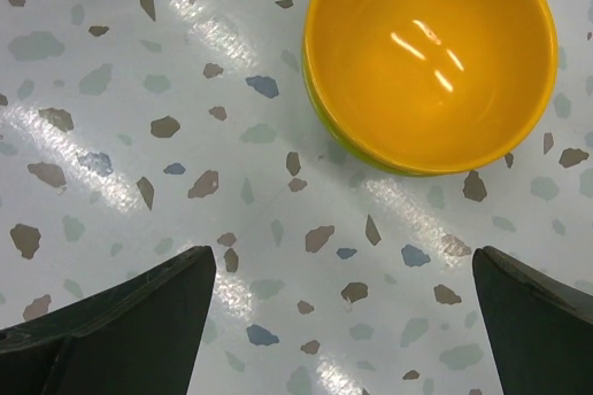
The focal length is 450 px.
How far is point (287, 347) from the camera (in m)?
0.267
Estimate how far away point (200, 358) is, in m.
0.260
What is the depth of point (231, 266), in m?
0.261
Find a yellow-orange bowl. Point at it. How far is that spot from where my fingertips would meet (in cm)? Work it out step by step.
Where the fingertips would meet: pixel (341, 257), depth ≈ 14.9 cm
Yellow-orange bowl: pixel (430, 35), depth ≈ 23.4 cm
Forward = object depth − fingertip depth = 23.4 − 14.9 = 8.5 cm
Right of the fingertips ≈ 4.5 cm
Down from the fingertips ≈ -10.5 cm
Straight-line distance = √(forward² + right² + down²) = √(8.5² + 4.5² + (-10.5)²) = 14.2 cm
